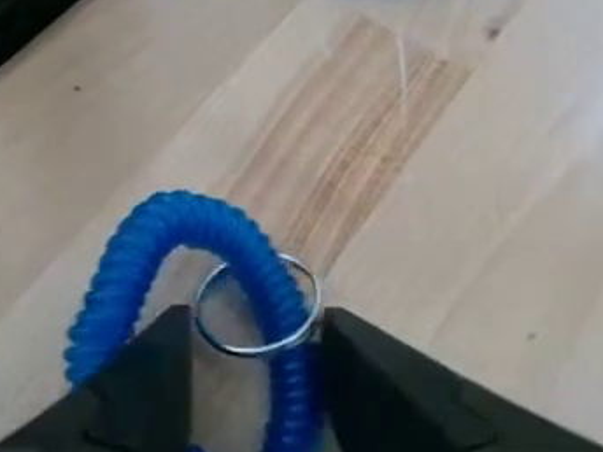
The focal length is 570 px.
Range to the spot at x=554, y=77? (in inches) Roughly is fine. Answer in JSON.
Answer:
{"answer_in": 5}
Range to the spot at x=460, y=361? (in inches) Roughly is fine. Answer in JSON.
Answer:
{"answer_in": 4}
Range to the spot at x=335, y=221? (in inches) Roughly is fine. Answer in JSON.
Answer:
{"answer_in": 4}
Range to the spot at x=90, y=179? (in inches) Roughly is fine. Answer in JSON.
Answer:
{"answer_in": 4}
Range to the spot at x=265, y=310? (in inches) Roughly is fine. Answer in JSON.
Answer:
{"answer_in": 4}
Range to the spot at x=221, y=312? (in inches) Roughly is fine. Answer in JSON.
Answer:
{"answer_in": 4}
